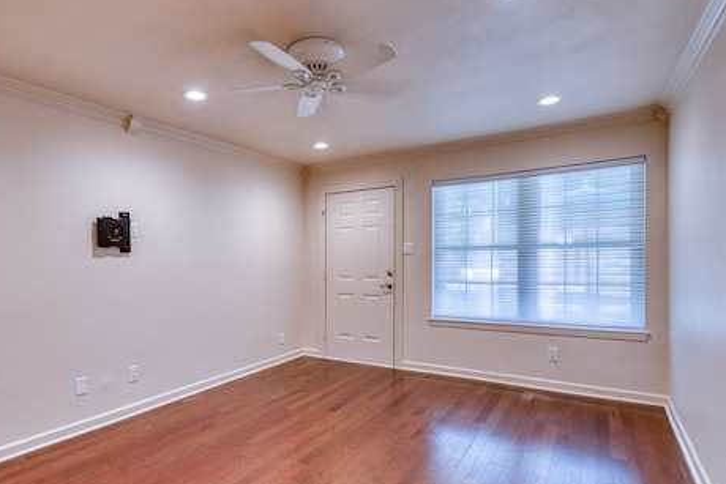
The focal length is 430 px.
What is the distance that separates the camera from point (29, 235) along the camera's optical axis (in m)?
2.67

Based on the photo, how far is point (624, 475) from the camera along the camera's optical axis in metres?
2.68

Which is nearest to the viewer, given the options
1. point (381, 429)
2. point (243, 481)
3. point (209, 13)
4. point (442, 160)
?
point (209, 13)

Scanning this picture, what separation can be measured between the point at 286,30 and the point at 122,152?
1.94 m

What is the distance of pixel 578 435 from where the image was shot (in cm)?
323

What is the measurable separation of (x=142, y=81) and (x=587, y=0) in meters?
2.53

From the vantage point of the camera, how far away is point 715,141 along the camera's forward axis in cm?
243

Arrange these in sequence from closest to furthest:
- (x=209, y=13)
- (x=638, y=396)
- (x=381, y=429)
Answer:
1. (x=209, y=13)
2. (x=381, y=429)
3. (x=638, y=396)

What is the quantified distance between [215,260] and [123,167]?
4.11 ft

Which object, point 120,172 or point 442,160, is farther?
point 442,160

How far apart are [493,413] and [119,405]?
9.78 ft

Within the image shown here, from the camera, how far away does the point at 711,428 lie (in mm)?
2441

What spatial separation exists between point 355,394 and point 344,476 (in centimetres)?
147

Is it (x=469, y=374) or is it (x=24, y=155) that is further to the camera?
(x=469, y=374)

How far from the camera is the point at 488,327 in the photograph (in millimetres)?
4496

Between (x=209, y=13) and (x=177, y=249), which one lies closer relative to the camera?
(x=209, y=13)

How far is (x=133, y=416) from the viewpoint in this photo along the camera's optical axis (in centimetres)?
325

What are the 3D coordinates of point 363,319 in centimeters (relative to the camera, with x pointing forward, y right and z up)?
(514, -2, -92)

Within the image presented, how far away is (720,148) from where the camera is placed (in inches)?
92.2

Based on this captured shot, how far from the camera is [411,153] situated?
16.0ft

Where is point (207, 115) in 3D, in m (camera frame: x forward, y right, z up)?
(3.46, -1.29, 1.04)

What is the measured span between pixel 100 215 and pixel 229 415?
1.88 metres

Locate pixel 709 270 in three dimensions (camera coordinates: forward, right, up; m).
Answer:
(2.49, 1.76, -0.15)
